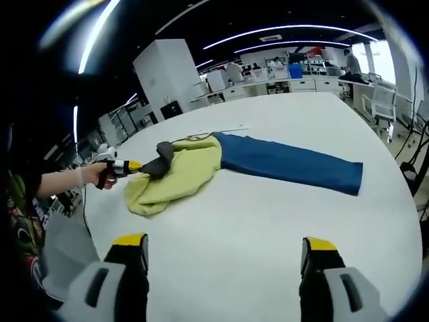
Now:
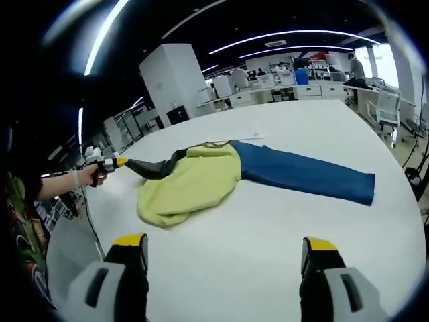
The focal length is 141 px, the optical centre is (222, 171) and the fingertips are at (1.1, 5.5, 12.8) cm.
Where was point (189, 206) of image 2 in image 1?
[169, 195]
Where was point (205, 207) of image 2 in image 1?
[183, 196]
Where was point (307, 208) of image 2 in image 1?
[286, 198]
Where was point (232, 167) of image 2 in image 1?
[214, 157]
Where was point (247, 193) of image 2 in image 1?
[224, 182]
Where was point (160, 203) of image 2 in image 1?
[144, 194]
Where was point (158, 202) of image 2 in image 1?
[142, 193]
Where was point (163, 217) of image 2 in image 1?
[145, 206]
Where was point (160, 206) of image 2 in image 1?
[143, 197]
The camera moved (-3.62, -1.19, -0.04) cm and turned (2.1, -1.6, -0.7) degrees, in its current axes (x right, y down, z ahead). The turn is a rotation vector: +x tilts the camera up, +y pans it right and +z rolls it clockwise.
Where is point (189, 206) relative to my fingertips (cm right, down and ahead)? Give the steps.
Same point in image 1: (169, 195)
Lens distortion: too large to triangulate
Depth ≈ 27.7 cm
Right of the camera ≈ -6.7 cm
Down from the camera ≈ 7.1 cm
From the fingertips = (right, down, depth) − fingertips = (-6.7, 7.1, 27.7) − (1.1, 5.5, 12.8) = (-7.8, 1.6, 14.9) cm
Between the fingers? no
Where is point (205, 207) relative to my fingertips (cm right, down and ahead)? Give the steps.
Same point in image 1: (183, 196)
Lens distortion: small
Corrected for the turn = (183, 196) rotated by (-2.1, 1.6, 0.7) degrees = (187, 201)
Shift in x = 187 − 205 = -18 px
Pixels from centre = 187 − 222 = -35 px
Depth = (focal length × move right − pixels from centre × move ahead) / shift = (141 × (-3.62) − (-35) × (-0.04)) / (-18) = (-510.42 − 1.4) / (-18) = -511.82 / (-18) = 28.4 cm
Right of the camera ≈ -3.6 cm
Down from the camera ≈ 7.5 cm
From the fingertips = (right, down, depth) − fingertips = (-3.6, 7.5, 28.4) − (1.1, 5.5, 12.8) = (-4.7, 2.0, 15.6) cm
Between the fingers? no
